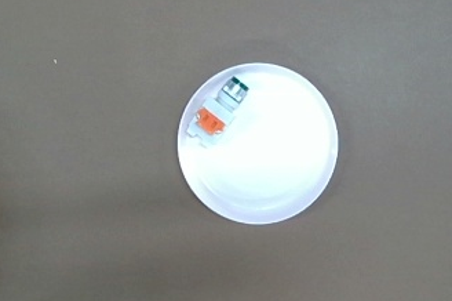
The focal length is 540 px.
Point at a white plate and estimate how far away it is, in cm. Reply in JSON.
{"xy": [270, 166], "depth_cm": 62.9}
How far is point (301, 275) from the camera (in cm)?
64.4
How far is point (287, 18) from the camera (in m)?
0.608
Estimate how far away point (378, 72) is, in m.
0.612
